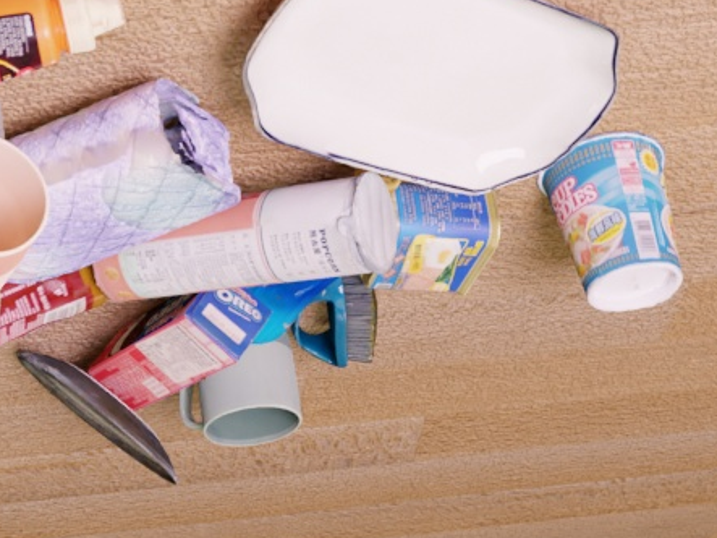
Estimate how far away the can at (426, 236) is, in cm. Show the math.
Opposite edges: (370, 283), (493, 197)
Real size parallel to the image plane ≈ 11.7 cm
Apparent size = √((493 − 370)² + (283 − 197)²) = 150 px
Focal length ≈ 1490 px
Depth = focal length × real size / apparent size = 1490 × 11.7 / 150 = 116.2 cm
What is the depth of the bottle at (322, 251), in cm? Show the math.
Opposite edges: (340, 181), (340, 363)
Real size parallel to the image plane ≈ 13.9 cm
Apparent size = 363 − 181 = 182 px
Depth = focal length × real size / apparent size = 1490 × 13.9 / 182 = 113.8 cm
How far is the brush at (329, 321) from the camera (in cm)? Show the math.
Opposite edges: (341, 278), (341, 367)
Real size parallel to the image plane ≈ 7.4 cm
Apparent size = 367 − 278 = 89 px
Depth = focal length × real size / apparent size = 1490 × 7.4 / 89 = 123.9 cm
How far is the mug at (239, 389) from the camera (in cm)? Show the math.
Opposite edges: (184, 423), (297, 379)
Real size parallel to the image plane ≈ 10.4 cm
Apparent size = √((297 − 184)² + (423 − 379)²) = 121 px
Depth = focal length × real size / apparent size = 1490 × 10.4 / 121 = 128.1 cm
